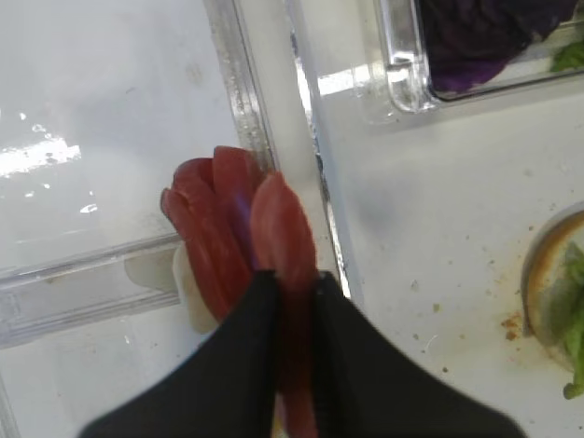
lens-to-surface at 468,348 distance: 0.250 metres
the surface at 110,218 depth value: 0.238 metres
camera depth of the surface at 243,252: 0.188 metres
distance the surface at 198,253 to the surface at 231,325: 0.097 metres
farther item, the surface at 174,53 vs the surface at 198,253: the surface at 174,53
